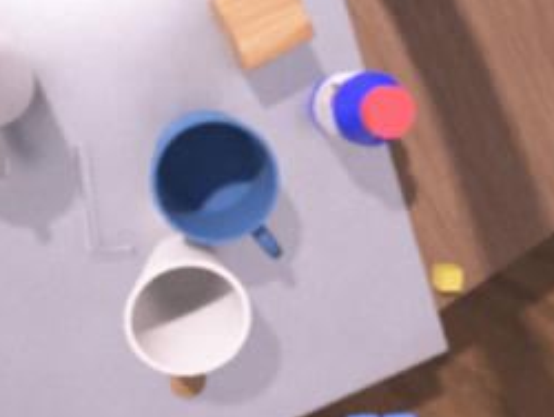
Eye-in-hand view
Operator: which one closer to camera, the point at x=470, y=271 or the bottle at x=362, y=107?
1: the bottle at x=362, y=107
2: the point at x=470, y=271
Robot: 1
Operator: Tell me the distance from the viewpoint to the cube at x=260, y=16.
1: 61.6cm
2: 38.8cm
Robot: 2
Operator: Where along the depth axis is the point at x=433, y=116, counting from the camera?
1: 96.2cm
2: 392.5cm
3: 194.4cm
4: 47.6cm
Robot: 4
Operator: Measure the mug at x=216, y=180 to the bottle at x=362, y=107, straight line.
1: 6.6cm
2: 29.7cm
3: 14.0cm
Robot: 3
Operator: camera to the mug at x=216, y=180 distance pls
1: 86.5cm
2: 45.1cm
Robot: 2
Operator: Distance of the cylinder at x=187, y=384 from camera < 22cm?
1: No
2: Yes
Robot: 1
